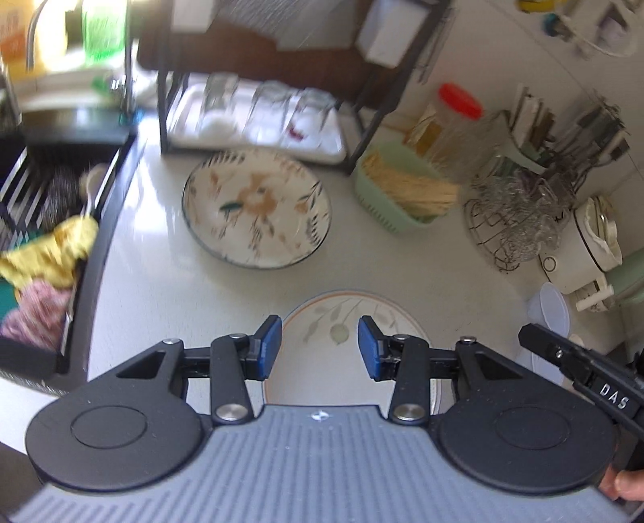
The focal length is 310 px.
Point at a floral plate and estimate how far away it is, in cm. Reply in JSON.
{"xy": [256, 207], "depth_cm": 38.3}
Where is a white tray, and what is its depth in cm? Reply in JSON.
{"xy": [182, 133], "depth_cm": 39.2}
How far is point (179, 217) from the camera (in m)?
0.35
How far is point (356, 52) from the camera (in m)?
0.37
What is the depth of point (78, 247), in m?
0.28
